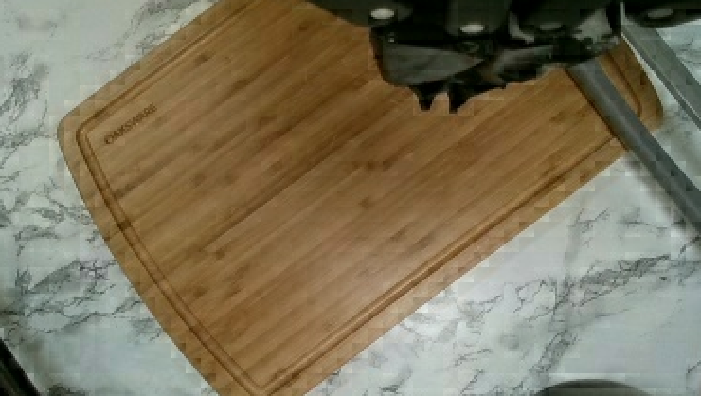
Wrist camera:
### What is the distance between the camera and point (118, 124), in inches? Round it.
approx. 19 in

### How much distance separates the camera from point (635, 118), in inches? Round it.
approx. 17 in

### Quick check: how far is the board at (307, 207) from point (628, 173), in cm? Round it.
approx. 25 cm

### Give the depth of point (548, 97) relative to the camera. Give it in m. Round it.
approx. 0.46 m

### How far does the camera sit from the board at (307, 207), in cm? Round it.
approx. 46 cm

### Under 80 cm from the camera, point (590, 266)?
yes

